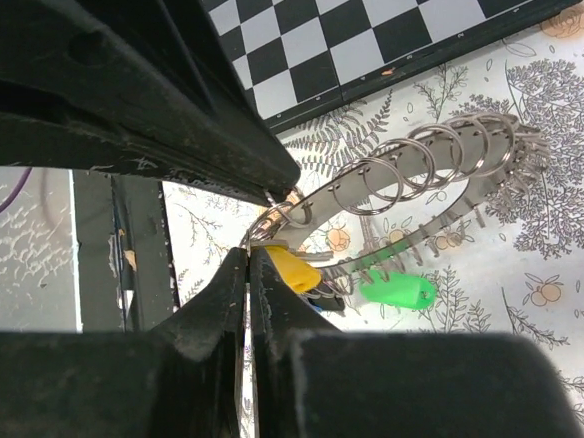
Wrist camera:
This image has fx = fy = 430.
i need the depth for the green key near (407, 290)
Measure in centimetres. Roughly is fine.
about 28cm
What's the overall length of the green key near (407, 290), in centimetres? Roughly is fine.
about 5cm
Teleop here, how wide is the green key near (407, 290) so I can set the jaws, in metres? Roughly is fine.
about 0.02m
